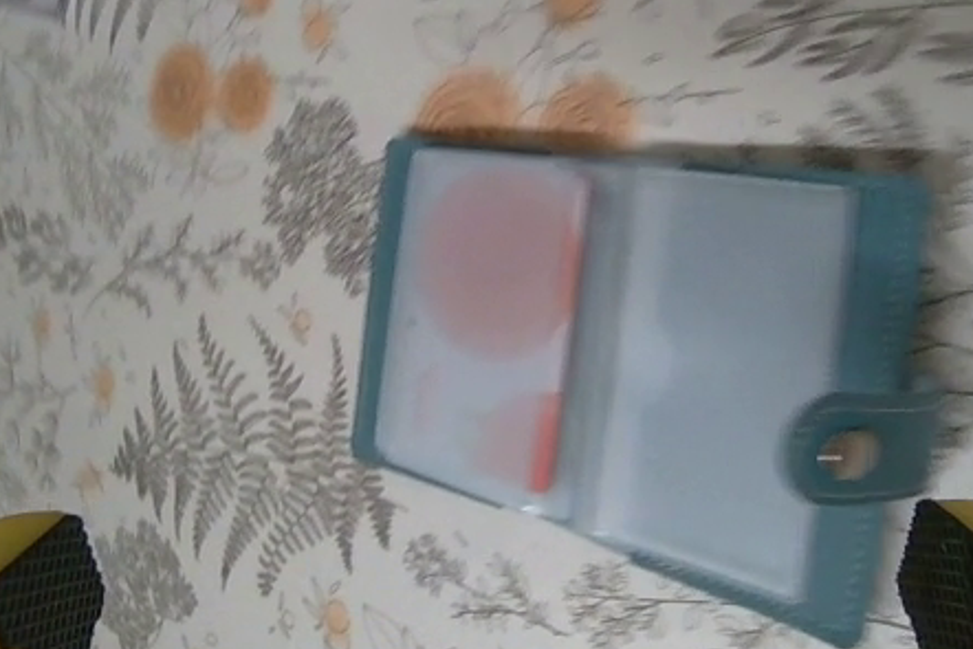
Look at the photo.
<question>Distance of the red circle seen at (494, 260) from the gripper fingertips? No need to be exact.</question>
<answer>15 cm</answer>
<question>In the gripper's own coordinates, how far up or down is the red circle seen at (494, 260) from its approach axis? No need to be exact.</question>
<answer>4 cm down</answer>
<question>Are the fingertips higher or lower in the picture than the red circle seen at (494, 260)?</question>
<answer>lower</answer>
